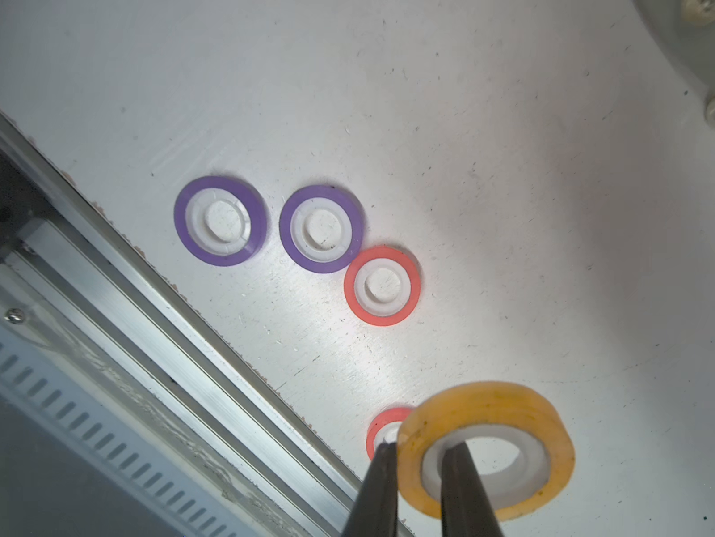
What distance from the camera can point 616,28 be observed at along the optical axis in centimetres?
17.8

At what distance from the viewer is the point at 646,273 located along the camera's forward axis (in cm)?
21.0

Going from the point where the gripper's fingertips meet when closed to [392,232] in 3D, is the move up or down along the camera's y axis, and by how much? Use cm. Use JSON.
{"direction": "up", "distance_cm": 7.7}

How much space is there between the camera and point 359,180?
8.09 inches

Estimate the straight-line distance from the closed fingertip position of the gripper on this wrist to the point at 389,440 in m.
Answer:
0.171

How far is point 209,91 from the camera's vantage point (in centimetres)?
19.9

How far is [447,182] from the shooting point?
20.3 centimetres

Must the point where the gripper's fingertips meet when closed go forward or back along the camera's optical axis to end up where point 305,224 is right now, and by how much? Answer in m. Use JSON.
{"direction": "forward", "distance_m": 0.121}

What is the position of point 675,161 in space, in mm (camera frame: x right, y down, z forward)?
(233, -74, 193)

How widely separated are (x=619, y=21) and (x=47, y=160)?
0.366 m

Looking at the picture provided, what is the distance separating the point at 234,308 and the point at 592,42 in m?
0.293

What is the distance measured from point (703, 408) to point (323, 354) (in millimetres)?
347

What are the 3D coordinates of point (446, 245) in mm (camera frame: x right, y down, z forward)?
(66, -15, 211)

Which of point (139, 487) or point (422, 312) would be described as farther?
point (139, 487)

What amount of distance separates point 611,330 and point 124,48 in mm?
380

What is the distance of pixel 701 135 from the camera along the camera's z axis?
19.0cm

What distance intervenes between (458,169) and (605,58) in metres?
0.116

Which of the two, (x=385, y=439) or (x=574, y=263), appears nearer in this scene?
(x=574, y=263)

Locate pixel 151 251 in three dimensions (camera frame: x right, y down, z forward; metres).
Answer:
(-0.135, -0.010, 0.220)

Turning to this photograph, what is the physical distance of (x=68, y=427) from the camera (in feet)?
0.802

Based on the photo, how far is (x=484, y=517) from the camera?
57 millimetres

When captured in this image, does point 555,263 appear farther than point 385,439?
No

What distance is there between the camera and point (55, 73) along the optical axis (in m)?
0.201

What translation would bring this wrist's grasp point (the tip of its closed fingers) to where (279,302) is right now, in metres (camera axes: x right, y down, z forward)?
(-0.071, -0.031, 0.133)

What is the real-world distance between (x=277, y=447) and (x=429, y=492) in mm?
192
